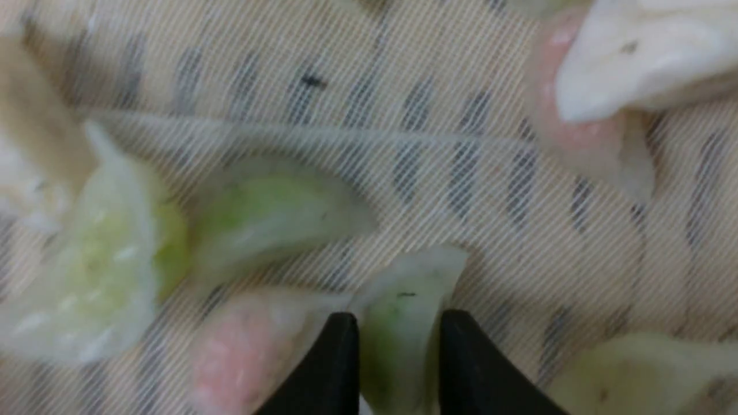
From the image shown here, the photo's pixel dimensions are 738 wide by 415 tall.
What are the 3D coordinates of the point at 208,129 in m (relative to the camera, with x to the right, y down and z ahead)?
(-0.039, -0.020, 0.119)

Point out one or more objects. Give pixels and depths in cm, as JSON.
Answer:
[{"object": "pale green dumpling", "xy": [403, 288], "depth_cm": 11.4}]

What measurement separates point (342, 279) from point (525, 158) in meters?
0.049

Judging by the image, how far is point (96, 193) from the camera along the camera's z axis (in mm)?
103

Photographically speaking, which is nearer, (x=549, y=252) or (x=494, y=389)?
(x=494, y=389)

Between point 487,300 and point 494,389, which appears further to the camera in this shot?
point 487,300

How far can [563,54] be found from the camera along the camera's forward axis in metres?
0.113

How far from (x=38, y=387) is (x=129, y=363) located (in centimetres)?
2.3

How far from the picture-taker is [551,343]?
0.392ft

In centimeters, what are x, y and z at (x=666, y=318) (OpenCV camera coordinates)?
(6.5, 2.3, 11.9)

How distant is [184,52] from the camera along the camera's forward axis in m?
0.118

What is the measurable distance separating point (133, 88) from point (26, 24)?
1.14 inches

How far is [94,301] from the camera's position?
0.345ft

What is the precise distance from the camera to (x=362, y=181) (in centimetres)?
11.6

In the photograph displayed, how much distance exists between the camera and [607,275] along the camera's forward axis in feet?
0.389

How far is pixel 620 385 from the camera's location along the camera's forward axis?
11.4cm

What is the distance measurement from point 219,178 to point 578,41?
0.083 metres
